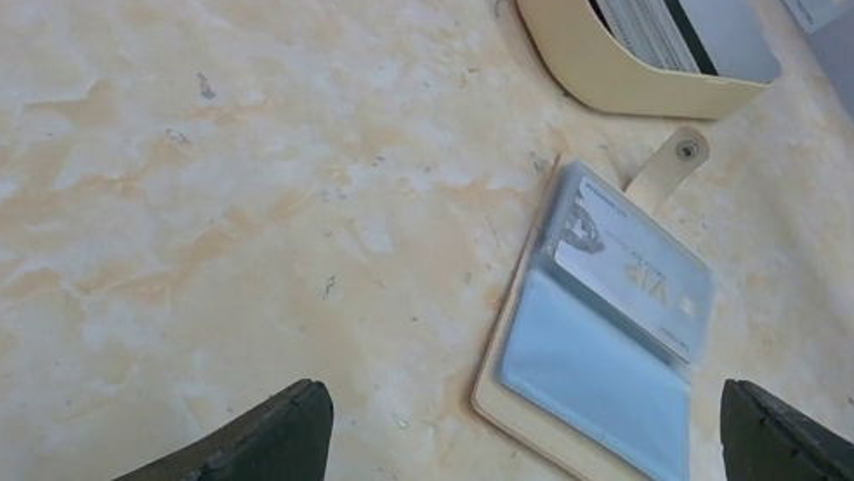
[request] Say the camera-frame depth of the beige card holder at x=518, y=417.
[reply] 10.9 inches
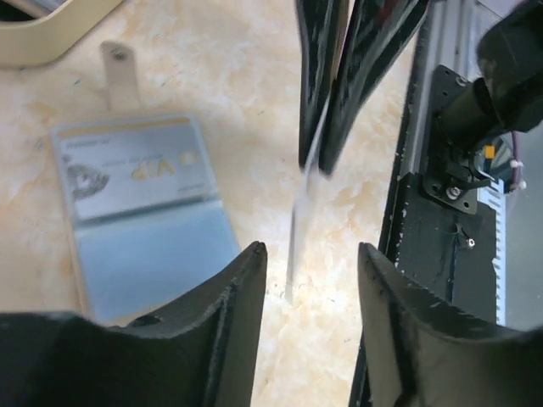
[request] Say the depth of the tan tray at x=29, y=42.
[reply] 9.3 inches
